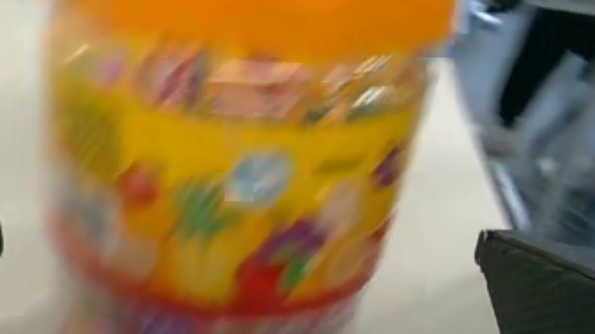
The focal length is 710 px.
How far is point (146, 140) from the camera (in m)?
0.212
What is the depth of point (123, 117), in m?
0.213
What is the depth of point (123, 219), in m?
0.230
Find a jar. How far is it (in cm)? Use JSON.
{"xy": [239, 131], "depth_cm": 20.3}
